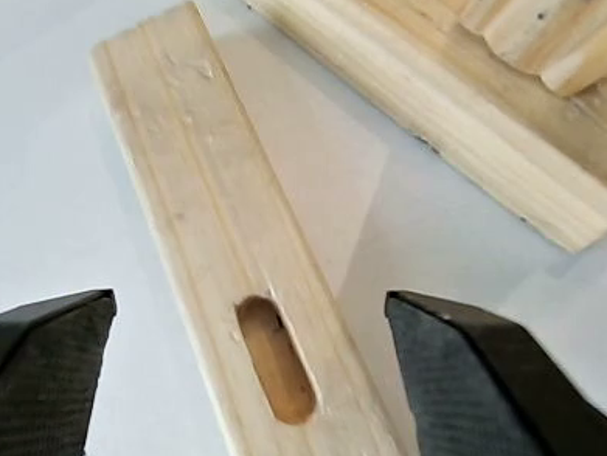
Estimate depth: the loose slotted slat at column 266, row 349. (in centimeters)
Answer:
10.8 cm
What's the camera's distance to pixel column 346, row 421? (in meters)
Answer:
0.101 m
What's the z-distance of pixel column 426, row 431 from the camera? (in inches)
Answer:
3.2 in
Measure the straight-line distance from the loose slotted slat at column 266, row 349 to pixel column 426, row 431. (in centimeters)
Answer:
4.0 cm
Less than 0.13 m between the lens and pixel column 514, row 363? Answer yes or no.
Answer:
Yes
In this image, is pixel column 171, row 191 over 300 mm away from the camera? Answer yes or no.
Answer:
No
